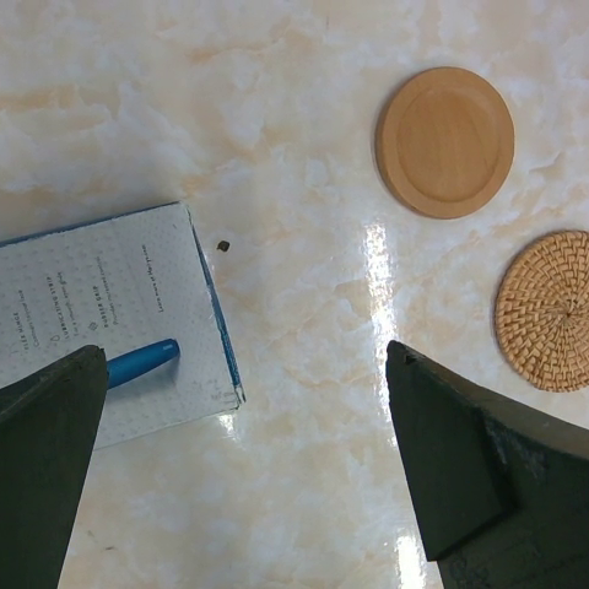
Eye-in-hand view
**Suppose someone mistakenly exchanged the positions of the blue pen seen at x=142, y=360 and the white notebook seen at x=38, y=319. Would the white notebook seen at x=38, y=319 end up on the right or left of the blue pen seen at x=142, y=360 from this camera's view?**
right

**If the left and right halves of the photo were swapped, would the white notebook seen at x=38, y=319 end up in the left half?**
no

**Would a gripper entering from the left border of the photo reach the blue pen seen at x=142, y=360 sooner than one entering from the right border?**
yes

